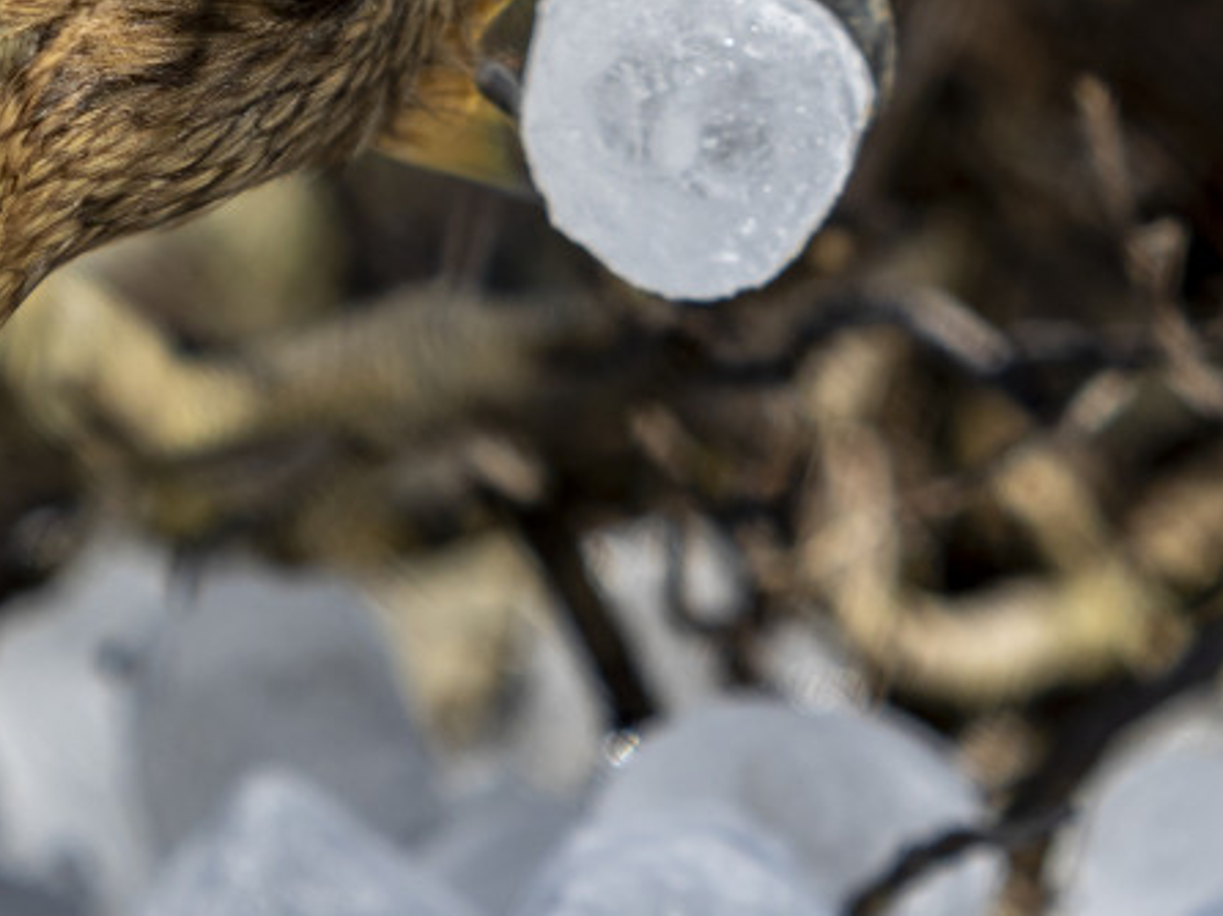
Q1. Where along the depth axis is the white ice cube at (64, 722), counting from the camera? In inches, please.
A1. 16.7in.

